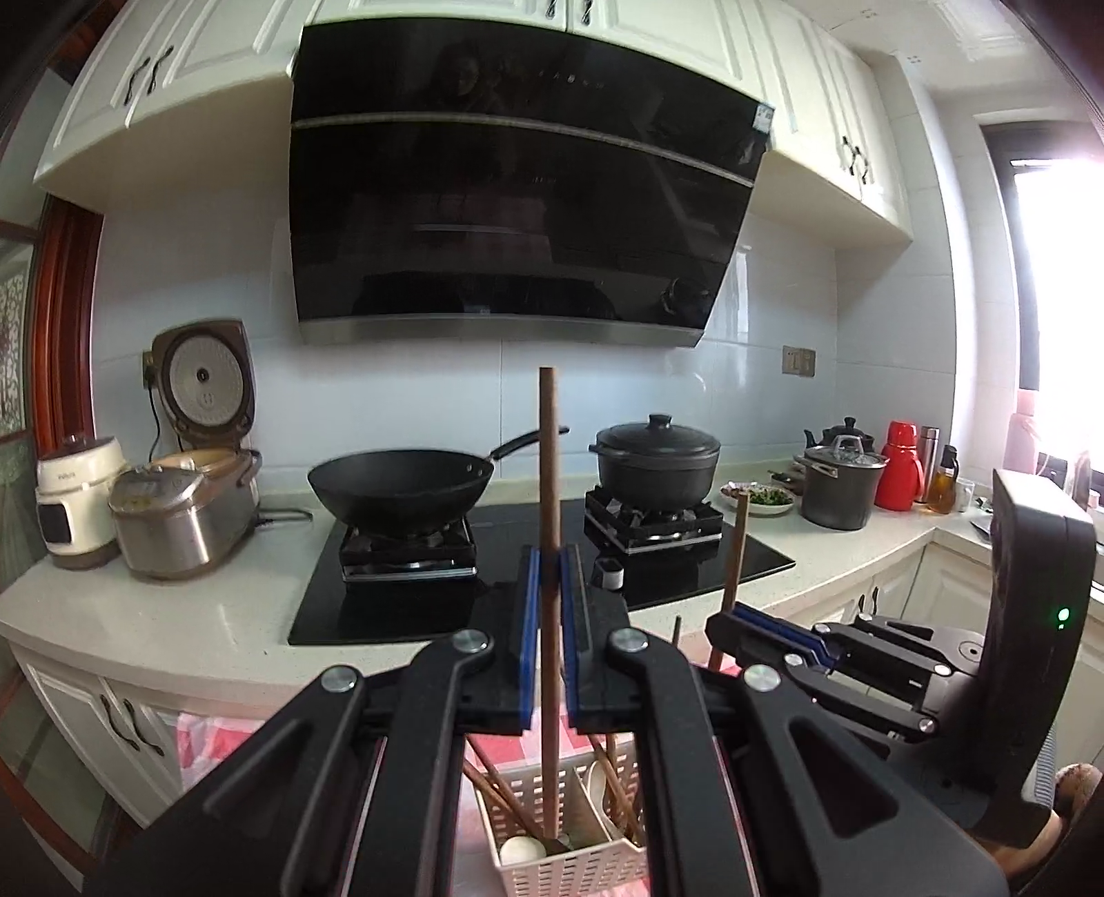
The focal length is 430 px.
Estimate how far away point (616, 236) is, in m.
0.76
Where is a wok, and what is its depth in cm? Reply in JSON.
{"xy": [431, 499], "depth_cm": 56.7}
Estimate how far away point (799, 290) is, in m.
1.18
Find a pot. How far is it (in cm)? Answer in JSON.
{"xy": [657, 465], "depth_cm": 69.3}
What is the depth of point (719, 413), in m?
1.18
